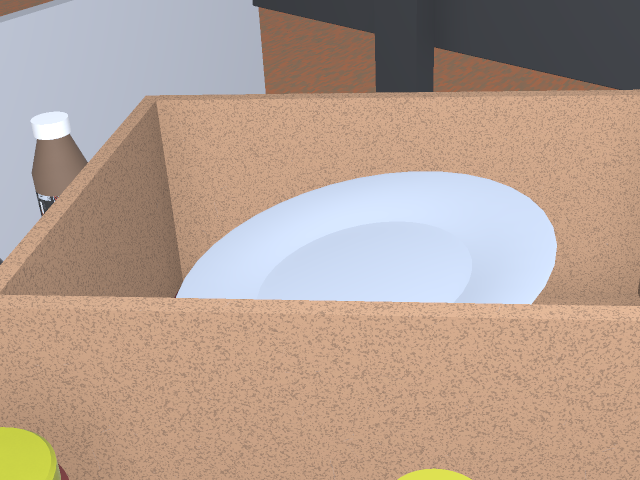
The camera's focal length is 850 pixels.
- Does the gap between the lens and pixel (312, 346) exceed 10 inches? (Y/N)
- Y
- what is distance of pixel (117, 316) to the camera
- ~16 inches
- How far away from the viewer does pixel (135, 150) sit?
- ~24 inches
- Can you tell how far pixel (118, 231) is from the camera?
- ~23 inches
